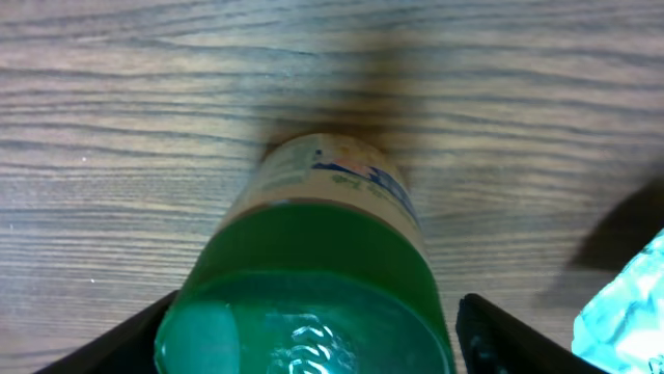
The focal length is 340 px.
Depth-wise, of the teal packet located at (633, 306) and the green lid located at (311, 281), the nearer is the green lid.
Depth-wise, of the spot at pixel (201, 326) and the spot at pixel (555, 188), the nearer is the spot at pixel (201, 326).
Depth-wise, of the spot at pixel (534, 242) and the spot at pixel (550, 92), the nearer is the spot at pixel (550, 92).
